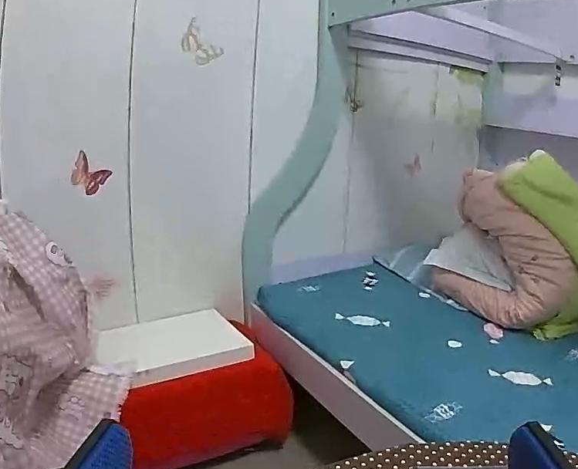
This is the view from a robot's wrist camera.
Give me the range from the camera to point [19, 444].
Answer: 623 millimeters from the camera.
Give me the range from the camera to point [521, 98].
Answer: 1849 millimeters from the camera.
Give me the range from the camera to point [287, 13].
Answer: 1473 millimeters from the camera.
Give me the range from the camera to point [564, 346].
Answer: 1208 millimeters from the camera.
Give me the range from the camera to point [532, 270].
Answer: 1274 millimeters from the camera.
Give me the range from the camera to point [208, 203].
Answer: 1503 millimeters from the camera.
